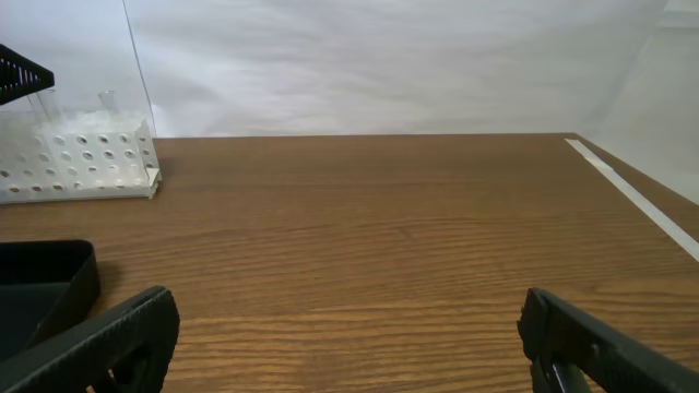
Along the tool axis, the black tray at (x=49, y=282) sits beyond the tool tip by 166 mm.
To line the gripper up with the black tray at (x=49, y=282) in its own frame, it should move 270 mm left and 142 mm down.
